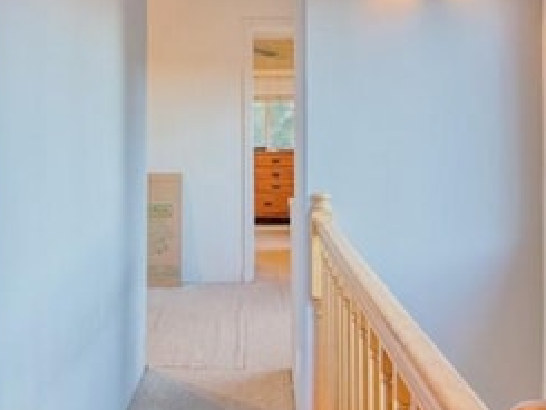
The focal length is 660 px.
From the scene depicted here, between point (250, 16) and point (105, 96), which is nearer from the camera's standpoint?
point (105, 96)

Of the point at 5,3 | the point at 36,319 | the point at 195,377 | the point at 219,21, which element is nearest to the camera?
the point at 5,3

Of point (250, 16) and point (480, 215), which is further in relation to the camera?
point (250, 16)

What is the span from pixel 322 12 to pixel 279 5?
9.30 ft

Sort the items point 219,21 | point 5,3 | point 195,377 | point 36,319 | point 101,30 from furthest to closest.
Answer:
point 219,21
point 195,377
point 101,30
point 36,319
point 5,3

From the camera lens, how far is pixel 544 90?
2623mm

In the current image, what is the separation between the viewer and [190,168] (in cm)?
532

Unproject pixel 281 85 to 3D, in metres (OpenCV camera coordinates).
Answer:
(0.11, -1.73, 9.37)

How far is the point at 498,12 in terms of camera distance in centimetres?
261

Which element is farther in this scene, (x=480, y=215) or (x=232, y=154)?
(x=232, y=154)

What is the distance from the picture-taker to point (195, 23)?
17.2 feet

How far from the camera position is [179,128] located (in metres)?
5.30

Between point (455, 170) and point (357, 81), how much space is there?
20.6 inches

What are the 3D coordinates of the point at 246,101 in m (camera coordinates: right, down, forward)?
(-0.23, -0.85, 5.30)

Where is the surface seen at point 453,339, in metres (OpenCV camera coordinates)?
(0.70, 0.52, 2.71)

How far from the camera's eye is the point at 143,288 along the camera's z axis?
3418 mm

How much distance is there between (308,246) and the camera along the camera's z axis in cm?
258

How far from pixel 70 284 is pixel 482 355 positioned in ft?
5.36

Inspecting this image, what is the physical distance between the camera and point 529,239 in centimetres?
270

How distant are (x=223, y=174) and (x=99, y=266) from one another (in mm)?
2971

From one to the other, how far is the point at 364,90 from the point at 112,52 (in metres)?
1.02

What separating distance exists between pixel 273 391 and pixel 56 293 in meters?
1.64

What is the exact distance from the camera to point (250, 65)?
17.4 ft
